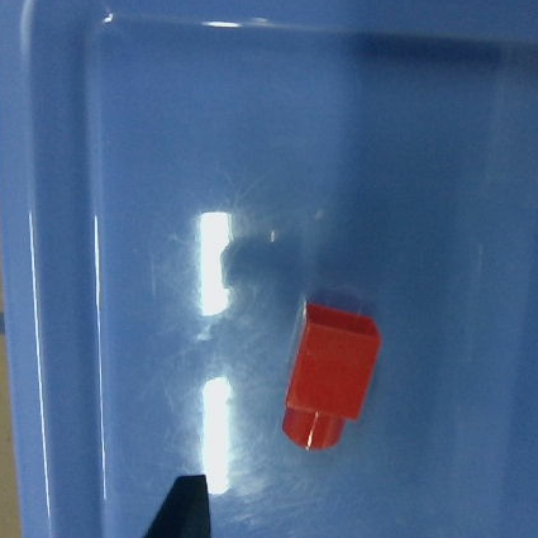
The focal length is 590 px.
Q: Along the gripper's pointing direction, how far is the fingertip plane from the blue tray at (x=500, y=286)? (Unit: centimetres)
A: 10.4 centimetres or so.
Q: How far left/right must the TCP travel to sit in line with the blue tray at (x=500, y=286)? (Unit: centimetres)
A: 5.8 centimetres to the right.
